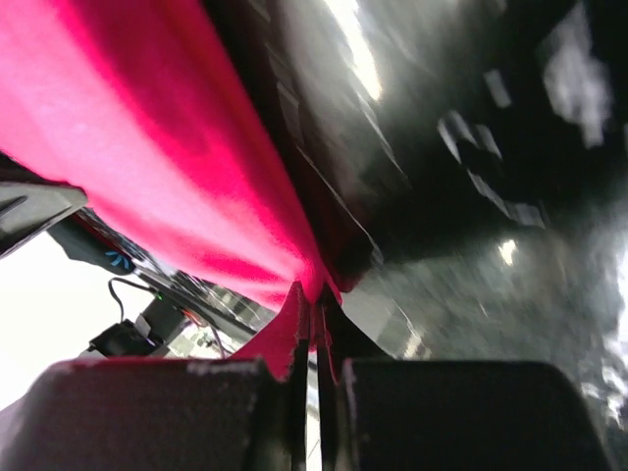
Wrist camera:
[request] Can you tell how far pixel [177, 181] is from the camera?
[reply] Approximately 125 mm
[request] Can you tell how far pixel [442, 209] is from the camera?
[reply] Approximately 79 mm
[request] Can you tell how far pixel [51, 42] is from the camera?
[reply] Approximately 102 mm
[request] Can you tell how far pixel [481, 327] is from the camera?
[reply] Approximately 111 mm
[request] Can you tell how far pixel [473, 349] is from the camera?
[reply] Approximately 127 mm
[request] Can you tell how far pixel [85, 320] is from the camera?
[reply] Approximately 841 mm
